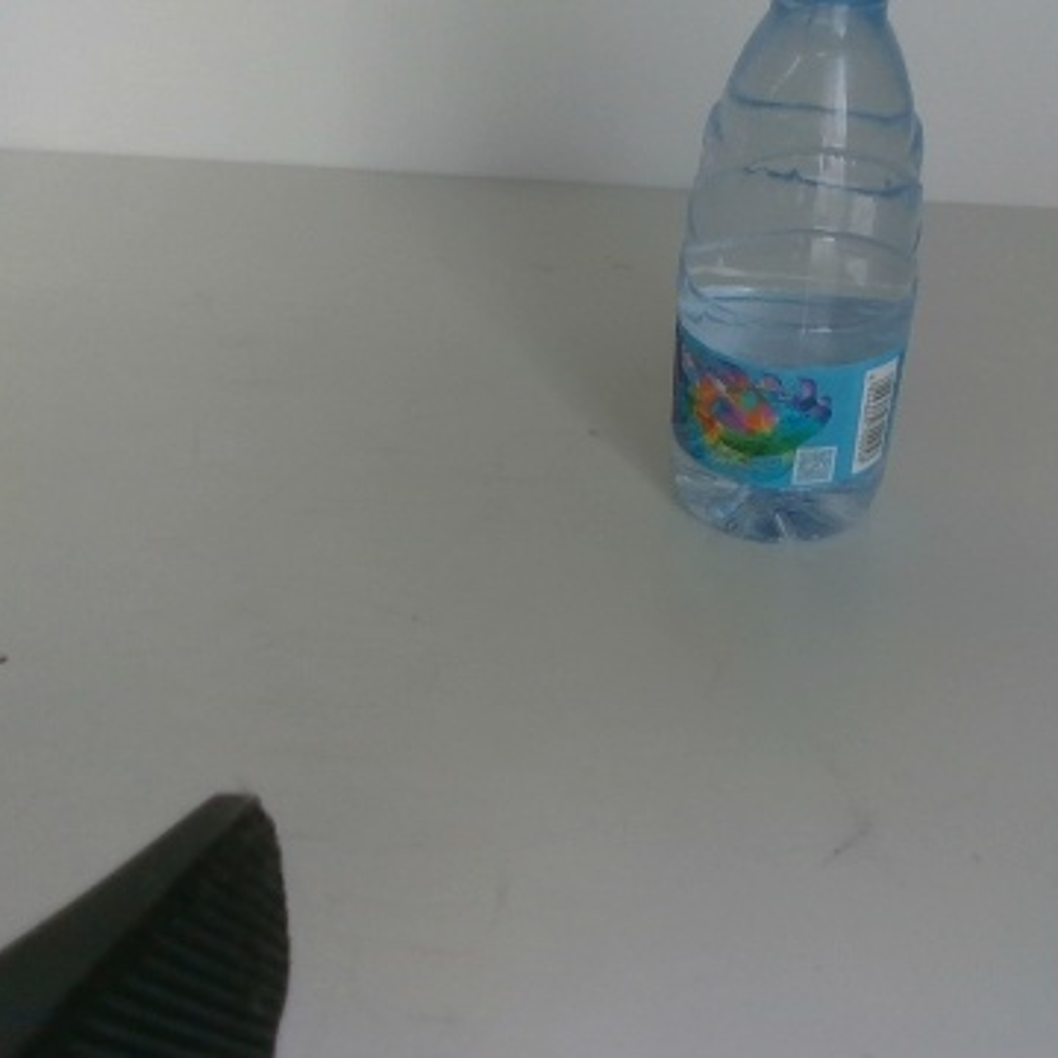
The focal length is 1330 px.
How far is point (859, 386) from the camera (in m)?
0.358
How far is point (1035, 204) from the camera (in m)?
0.605
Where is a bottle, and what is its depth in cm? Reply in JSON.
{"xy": [794, 298], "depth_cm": 34.6}
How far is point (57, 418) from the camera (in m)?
0.433
